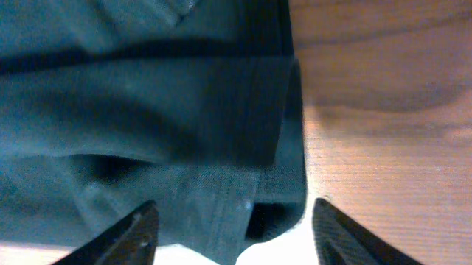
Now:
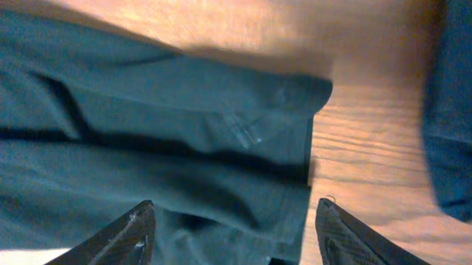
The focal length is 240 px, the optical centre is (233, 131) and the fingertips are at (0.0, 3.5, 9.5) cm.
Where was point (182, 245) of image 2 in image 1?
[103, 204]
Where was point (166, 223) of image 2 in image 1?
[70, 175]
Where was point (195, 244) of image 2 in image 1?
[120, 201]
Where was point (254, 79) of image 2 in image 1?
out of view
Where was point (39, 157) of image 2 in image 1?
out of view
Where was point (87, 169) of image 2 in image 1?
out of view
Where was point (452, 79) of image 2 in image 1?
out of view
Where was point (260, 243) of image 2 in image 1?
[231, 181]
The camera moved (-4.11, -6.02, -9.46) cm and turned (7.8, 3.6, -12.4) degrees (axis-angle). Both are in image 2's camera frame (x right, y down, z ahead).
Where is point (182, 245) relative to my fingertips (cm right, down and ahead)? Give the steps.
In image 1: (103, 204)
Lens distortion: small
Without the rotation = (103, 204) rotated by (-7.8, -3.6, 12.4) degrees = (59, 210)
Shift in x = 59 - 182 = -123 px
Pixels from centre = 59 - 233 = -174 px
Depth = (focal length × move right - pixels from centre × move ahead) / shift = (240 × (-4.11) - (-174) × (-9.46)) / (-123) = (-986.4 - 1646.04) / (-123) = -2632.44 / (-123) = 21.4 cm
Right of the camera = (x - centre x) × depth / focal length = (182 - 233) × 21.4 / 240 = -4.5 cm
Down from the camera = (y - centre y) × depth / focal length = (245 - 131) × 21.4 / 240 = 10.2 cm
From the fingertips = (right, down, depth) - fingertips = (-4.5, 10.2, 21.4) - (0.0, 3.5, 9.5) = (-4.5, 6.7, 11.9) cm
Is that point where the fingertips would close? no
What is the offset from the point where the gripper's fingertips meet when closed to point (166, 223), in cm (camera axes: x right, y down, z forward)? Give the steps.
In image 1: (70, 175)
Lens distortion: small
Without the rotation = (70, 175) rotated by (-7.8, -3.6, 12.4) degrees = (33, 171)
Shift in x = 33 - 166 = -133 px
Pixels from centre = 33 - 233 = -200 px
Depth = (focal length × move right - pixels from centre × move ahead) / shift = (240 × (-4.11) - (-200) × (-9.46)) / (-133) = (-986.4 - 1892) / (-133) = -2878.4 / (-133) = 21.6 cm
Right of the camera = (x - centre x) × depth / focal length = (166 - 233) × 21.6 / 240 = -6.0 cm
Down from the camera = (y - centre y) × depth / focal length = (223 - 131) × 21.6 / 240 = 8.3 cm
From the fingertips = (right, down, depth) - fingertips = (-6.0, 8.3, 21.6) - (0.0, 3.5, 9.5) = (-6.0, 4.8, 12.1) cm
Is that point where the fingertips would close? no
